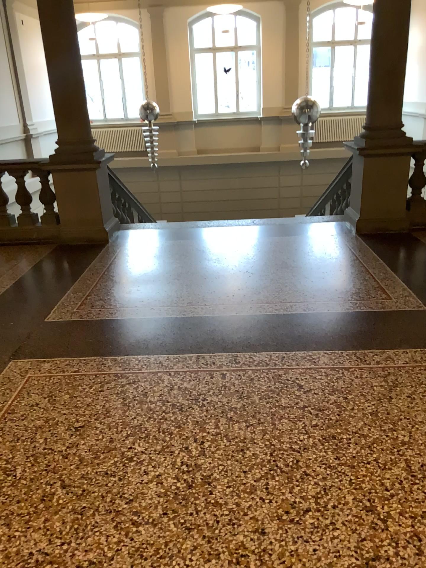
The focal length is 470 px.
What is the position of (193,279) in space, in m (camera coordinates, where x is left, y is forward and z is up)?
(0.16, 4.07, -0.02)

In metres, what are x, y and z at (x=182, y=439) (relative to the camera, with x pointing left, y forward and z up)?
(0.14, 2.17, -0.75)

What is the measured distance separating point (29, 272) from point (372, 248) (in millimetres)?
3321

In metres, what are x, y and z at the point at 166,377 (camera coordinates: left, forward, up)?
(0.26, 2.66, -0.56)

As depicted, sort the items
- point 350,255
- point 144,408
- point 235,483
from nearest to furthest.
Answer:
point 235,483, point 144,408, point 350,255

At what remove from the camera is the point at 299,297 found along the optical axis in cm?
362

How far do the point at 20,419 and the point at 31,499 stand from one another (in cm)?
57

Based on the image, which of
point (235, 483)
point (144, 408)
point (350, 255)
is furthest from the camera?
point (350, 255)

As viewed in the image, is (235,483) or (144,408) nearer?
(235,483)

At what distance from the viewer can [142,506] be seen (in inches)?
71.7

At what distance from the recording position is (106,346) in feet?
9.94

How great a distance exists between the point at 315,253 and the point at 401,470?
2816 mm

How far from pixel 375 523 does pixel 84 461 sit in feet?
3.96

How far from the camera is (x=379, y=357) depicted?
2740 mm

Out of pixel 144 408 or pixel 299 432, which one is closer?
pixel 299 432

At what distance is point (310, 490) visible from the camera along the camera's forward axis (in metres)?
1.85

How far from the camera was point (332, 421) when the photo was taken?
87.9 inches

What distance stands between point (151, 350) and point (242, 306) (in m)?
0.87

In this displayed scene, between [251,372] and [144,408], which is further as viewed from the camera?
[251,372]

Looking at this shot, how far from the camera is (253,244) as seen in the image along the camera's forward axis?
4.91 m

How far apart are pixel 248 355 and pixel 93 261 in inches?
95.0

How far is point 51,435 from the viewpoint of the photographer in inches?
88.1

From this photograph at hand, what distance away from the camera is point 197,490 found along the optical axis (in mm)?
1883
